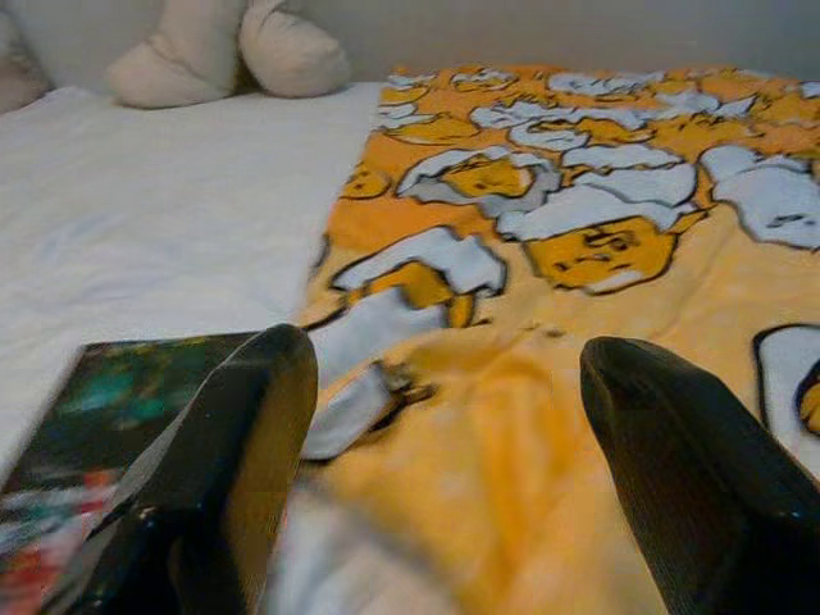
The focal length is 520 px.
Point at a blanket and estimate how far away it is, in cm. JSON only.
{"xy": [528, 212], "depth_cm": 49.2}
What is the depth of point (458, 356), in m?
0.25
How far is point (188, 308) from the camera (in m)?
0.40
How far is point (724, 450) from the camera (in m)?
0.06
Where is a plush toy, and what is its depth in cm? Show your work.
Location: (188, 64)
Endpoints: (126, 53), (344, 53)
Span in pixels = 344 - 126 = 218 px
Real span ≈ 44.1 cm
Distance = focal length · real span / span in pixels = 520 · 44.1 / 218 = 105.2 cm
